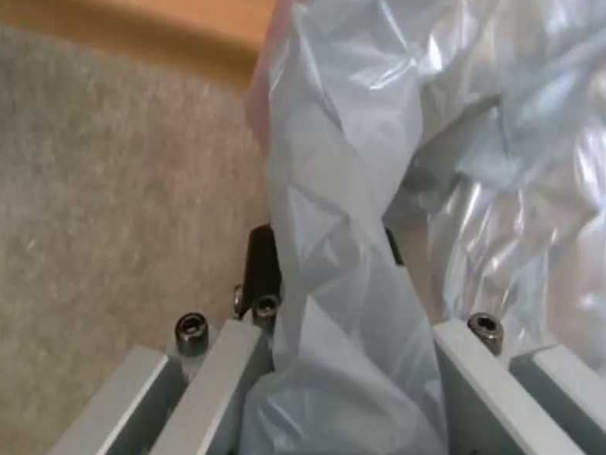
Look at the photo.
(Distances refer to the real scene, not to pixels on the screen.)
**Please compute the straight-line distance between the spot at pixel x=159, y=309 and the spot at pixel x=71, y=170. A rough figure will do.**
about 130 mm

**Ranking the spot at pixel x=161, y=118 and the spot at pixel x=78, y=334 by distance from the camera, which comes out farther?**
the spot at pixel x=161, y=118

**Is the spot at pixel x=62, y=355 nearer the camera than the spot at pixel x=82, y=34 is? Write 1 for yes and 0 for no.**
1

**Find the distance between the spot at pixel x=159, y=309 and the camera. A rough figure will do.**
about 335 mm

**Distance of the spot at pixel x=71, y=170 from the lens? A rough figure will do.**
about 340 mm

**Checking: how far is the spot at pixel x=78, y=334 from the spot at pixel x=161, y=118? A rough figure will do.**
about 175 mm

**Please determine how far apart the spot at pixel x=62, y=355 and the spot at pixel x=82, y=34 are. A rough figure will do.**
about 232 mm

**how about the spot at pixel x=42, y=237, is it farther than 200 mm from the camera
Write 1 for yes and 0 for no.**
1

